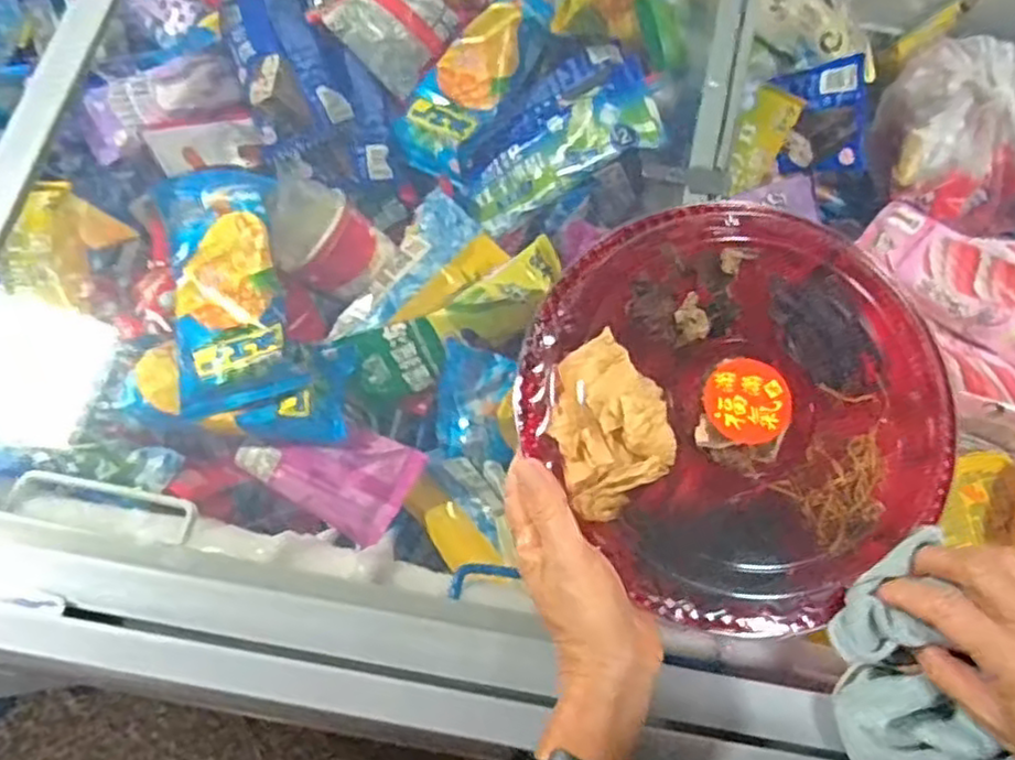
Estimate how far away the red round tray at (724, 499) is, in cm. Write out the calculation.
Endpoints: (514, 418), (956, 418)
Real size ≈ 26.0 cm
Size in the image = 956 - 514 = 442 px
Focal length ≈ 760 px
Distance from the camera = focal length × real size / size in the image = 760 × 26.0 / 442 = 44.7 cm
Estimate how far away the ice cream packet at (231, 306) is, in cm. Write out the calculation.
Endpoints: (206, 170), (246, 404)
Real size ≈ 17.9 cm
Size in the image = √((246 - 206)² + (404 - 170)²) = 237 px
Distance from the camera = focal length × real size / size in the image = 760 × 17.9 / 237 = 57.4 cm
